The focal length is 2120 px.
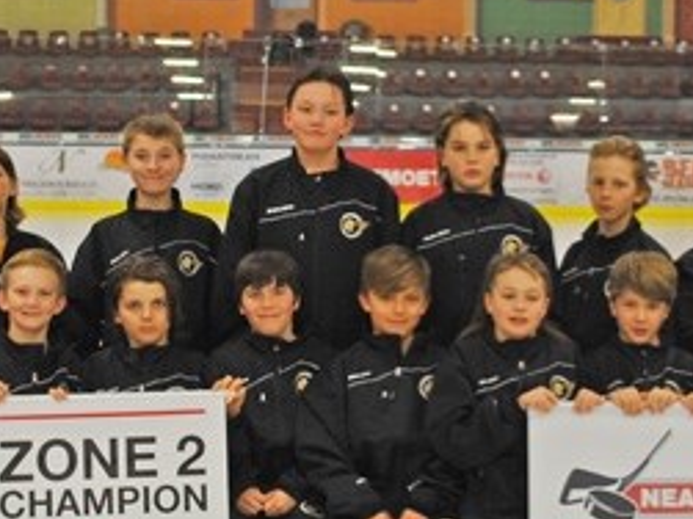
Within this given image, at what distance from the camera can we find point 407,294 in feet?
17.7

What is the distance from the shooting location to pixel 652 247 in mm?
5680

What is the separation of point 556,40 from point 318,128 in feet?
78.5

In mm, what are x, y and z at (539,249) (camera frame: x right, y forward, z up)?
(526, 5771, 26)

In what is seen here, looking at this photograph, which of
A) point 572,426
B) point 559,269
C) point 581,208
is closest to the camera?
point 572,426

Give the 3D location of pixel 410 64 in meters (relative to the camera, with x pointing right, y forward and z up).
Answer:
(0.80, 26.64, 2.43)

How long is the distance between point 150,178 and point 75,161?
2007 centimetres

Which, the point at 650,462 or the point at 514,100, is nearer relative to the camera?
the point at 650,462

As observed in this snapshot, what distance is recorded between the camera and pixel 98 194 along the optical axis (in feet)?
84.4

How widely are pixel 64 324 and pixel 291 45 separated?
69.8 feet

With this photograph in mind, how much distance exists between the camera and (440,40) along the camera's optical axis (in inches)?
1135

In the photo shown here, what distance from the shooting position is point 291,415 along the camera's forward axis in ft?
17.8

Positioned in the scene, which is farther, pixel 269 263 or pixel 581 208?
pixel 581 208

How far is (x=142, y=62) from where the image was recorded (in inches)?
1100

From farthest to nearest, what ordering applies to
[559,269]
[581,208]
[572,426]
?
1. [581,208]
2. [559,269]
3. [572,426]

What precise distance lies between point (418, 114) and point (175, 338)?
66.1ft

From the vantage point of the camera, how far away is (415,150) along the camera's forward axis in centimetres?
2517

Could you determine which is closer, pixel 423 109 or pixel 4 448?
pixel 4 448

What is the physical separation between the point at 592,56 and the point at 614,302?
22783 mm

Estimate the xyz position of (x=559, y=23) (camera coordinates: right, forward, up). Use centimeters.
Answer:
(312, 3123, 346)

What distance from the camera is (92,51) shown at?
28255 mm

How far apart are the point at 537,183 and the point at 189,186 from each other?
13.9ft

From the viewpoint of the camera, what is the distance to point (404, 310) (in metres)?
5.40
